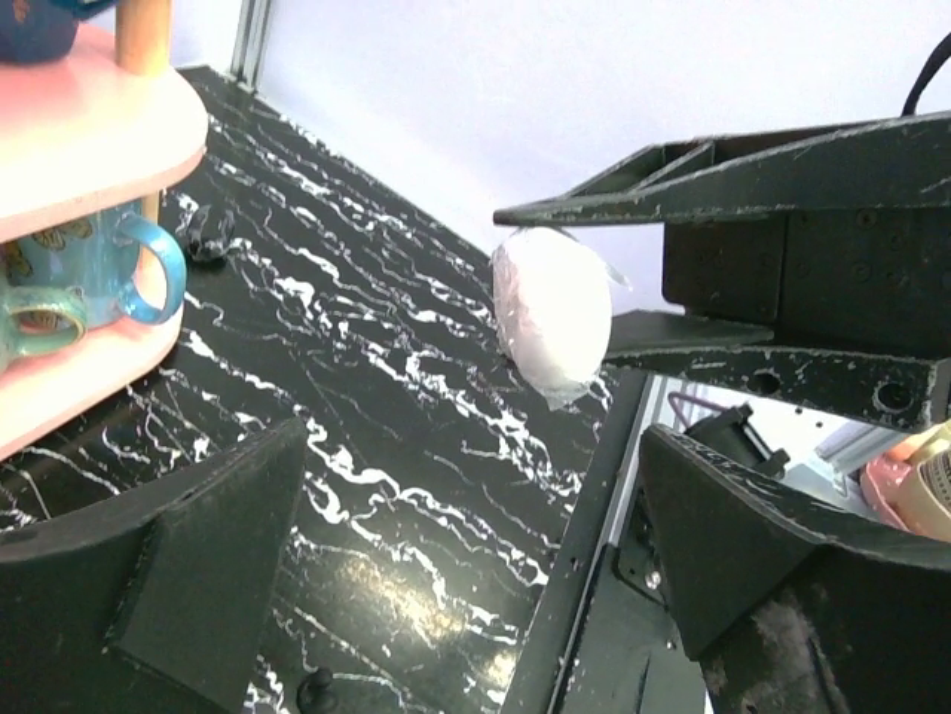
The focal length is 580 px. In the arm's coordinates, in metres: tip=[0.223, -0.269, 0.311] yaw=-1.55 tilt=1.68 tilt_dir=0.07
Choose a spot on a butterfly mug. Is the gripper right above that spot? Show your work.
Butterfly mug: at (83, 256)
Spot straight below the gripper: below the picture
Error right in the picture: about -0.195 m
Error up in the picture: about 0.221 m
Picture right, in the arm's axes = (cos(yaw), sin(yaw)) = (cos(-1.55), sin(-1.55)) = (0.021, -1.000)
Picture up, in the arm's axes = (-sin(yaw), cos(yaw)) = (1.000, 0.021)
Move = error right * picture right + error up * picture up = -0.195 * (0.021, -1.000) + 0.221 * (1.000, 0.021) = (0.217, 0.200) m
New position = tip + move = (0.223, -0.269) + (0.217, 0.200) = (0.440, -0.069) m
Distance to move = sqrt(0.217^2 + 0.200^2) = 0.295 m
Lined up (within 0.02 m)? 0.295 >= 0.02, so no
